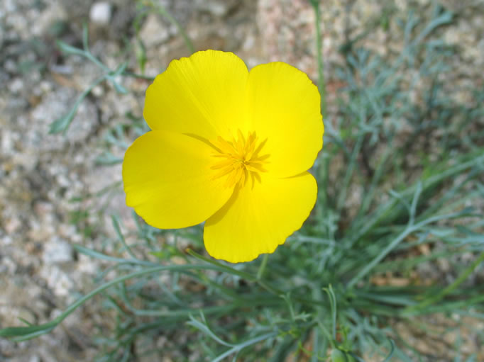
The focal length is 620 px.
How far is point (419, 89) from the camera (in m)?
0.177
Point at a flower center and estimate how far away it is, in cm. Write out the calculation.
Position in the image: (238, 159)
Edge pixels: (211, 168), (265, 143)
Span in pixels = √((265 − 211)² + (168 − 143)²) = 60 px
Physical span ≈ 1.2 cm
Distance from the camera = focal length × physical span ÷ span in pixels = 620 × 1.2 ÷ 60 = 12.4 cm
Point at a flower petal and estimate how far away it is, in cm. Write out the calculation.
Position in the image: (285, 116)
Edge pixels: (271, 64), (299, 173)
Span in pixels = √((299 − 271)² + (173 − 64)²) = 113 px
Physical span ≈ 2.1 cm
Distance from the camera = focal length × physical span ÷ span in pixels = 620 × 2.1 ÷ 113 = 11.5 cm
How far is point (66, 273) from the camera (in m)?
0.188
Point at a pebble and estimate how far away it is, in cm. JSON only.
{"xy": [57, 251], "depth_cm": 19.1}
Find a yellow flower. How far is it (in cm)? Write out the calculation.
Position in the image: (227, 152)
Edge pixels: (210, 254), (242, 61)
Span in pixels = √((242 − 210)² + (254 − 61)²) = 196 px
Physical span ≈ 3.9 cm
Distance from the camera = focal length × physical span ÷ span in pixels = 620 × 3.9 ÷ 196 = 12.3 cm
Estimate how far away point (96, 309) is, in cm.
18.3
